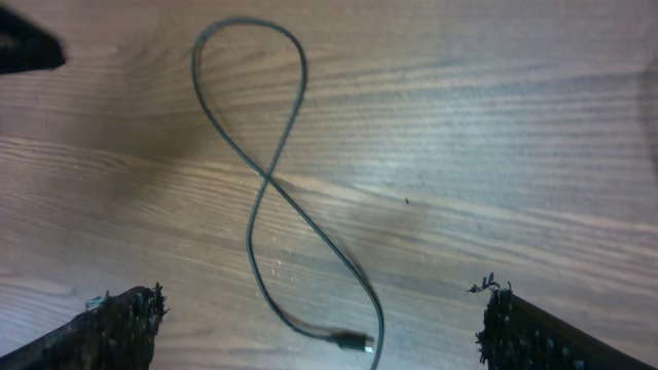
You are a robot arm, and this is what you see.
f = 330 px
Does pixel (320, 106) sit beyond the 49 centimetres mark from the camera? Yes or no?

no

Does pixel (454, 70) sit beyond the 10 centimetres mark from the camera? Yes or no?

yes

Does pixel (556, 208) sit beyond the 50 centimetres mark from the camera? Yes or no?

no

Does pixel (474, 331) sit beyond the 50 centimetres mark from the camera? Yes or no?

no

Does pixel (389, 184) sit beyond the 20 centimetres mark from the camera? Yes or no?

yes

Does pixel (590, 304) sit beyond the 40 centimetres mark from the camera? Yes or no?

no

